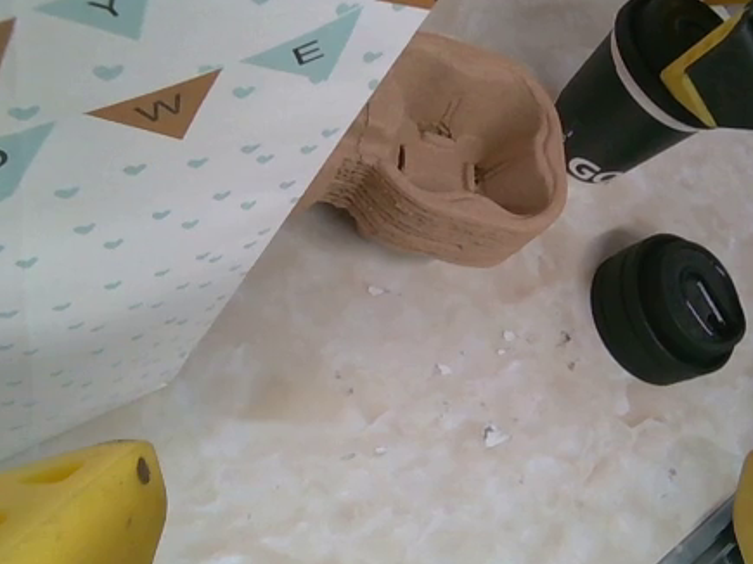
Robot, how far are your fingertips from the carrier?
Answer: roughly 27.4cm
